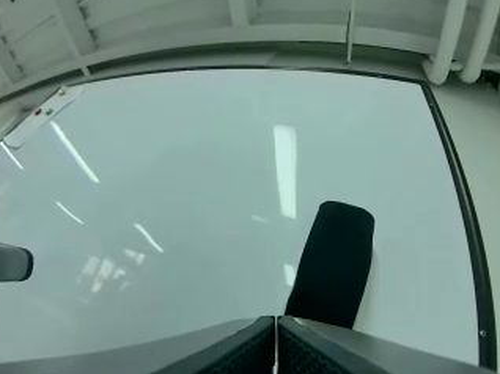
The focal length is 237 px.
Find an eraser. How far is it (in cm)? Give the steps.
Pixel: (332, 261)
Edges: (303, 255), (369, 274)
Size in the image = √((369 - 303)² + (274 - 255)²) = 69 px
True size ≈ 5.4 cm
Depth = focal length × true size / size in the image = 237 × 5.4 / 69 = 18.5 cm
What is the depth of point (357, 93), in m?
0.41
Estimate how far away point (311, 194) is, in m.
0.26
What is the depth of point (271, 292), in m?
0.20
